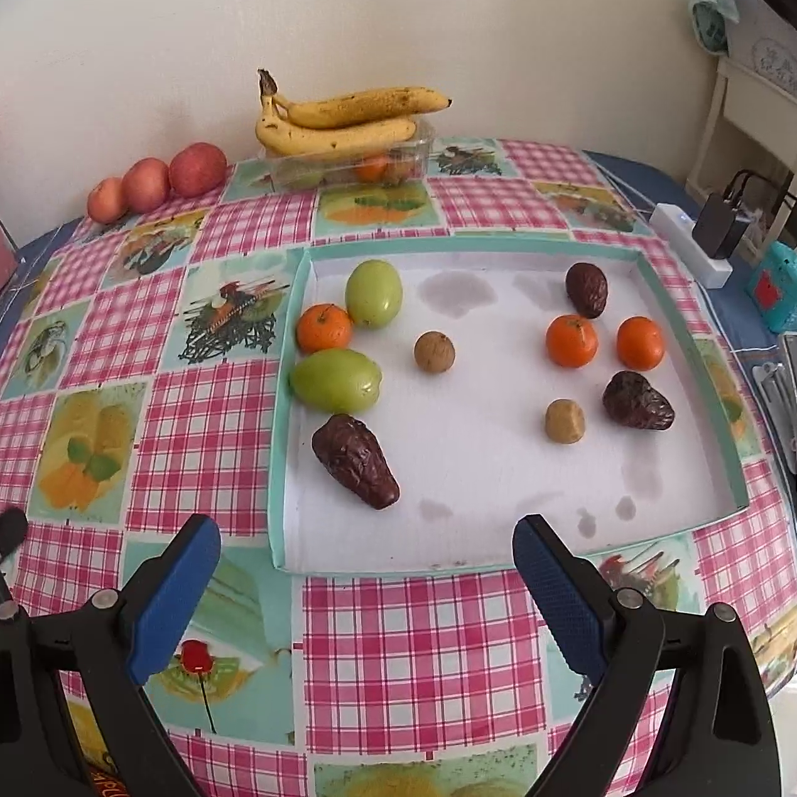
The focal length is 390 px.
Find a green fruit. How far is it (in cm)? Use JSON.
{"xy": [374, 293], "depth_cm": 23.8}
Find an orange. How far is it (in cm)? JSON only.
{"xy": [573, 341], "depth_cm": 21.2}
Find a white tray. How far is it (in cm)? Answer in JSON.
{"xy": [471, 458], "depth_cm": 21.2}
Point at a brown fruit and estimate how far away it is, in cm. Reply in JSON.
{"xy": [586, 287], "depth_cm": 23.7}
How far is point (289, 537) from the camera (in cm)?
19.6
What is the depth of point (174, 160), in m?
0.369
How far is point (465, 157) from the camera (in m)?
0.397
